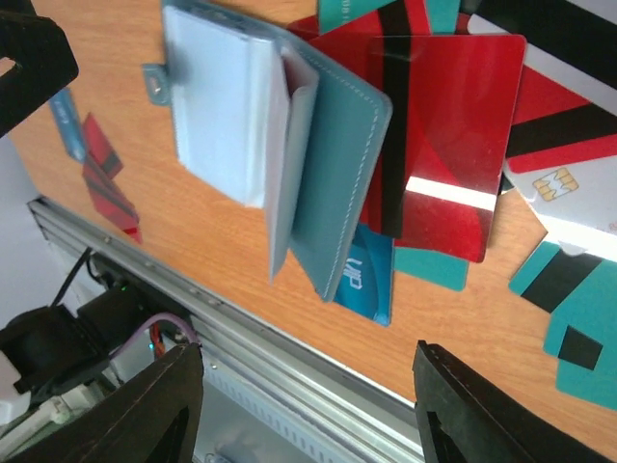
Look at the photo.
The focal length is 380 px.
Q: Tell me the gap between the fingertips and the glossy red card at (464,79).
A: About 10.4 cm.
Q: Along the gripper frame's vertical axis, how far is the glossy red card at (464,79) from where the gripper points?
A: Up: 6.2 cm.
